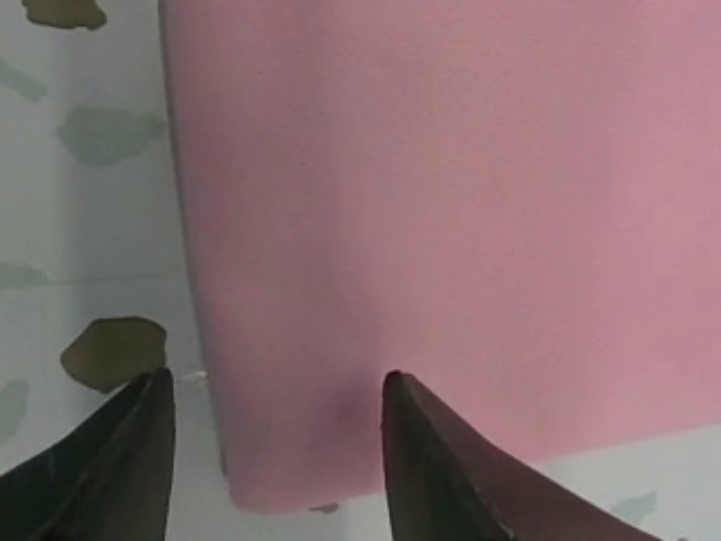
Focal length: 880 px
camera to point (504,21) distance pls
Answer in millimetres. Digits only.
155

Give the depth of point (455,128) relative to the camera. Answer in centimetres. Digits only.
15.8

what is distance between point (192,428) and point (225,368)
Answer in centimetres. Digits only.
1.5

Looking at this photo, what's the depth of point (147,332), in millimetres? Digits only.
156

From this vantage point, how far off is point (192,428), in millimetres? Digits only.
165

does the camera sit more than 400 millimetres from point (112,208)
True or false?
False.

